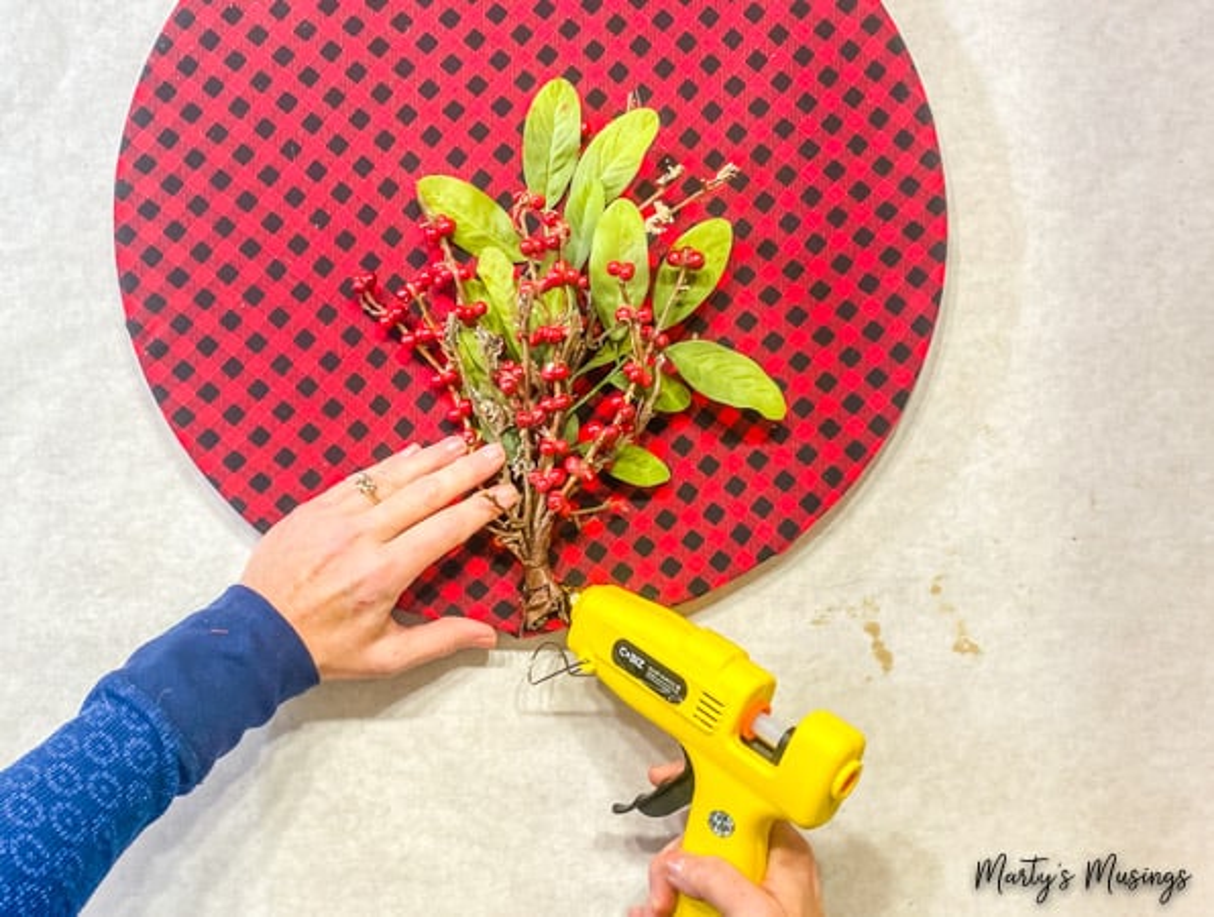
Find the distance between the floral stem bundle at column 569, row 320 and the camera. Around 967 mm
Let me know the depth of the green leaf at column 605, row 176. Around 980 mm
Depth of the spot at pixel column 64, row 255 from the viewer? Around 1041 mm
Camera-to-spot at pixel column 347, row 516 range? Around 975 mm
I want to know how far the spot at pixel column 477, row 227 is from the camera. Around 988 mm
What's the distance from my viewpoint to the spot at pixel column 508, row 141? Around 1013 mm
